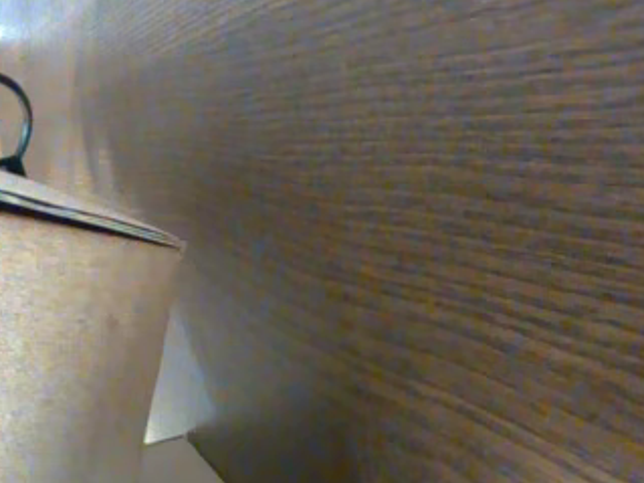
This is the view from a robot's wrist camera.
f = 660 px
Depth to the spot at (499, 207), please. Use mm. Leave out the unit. 119
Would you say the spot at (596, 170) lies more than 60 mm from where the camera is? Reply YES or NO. YES.
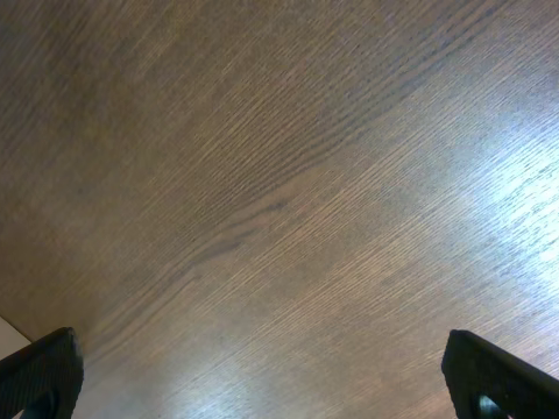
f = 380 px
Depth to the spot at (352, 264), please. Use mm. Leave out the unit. 296
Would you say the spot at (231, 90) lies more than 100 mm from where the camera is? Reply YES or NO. YES.
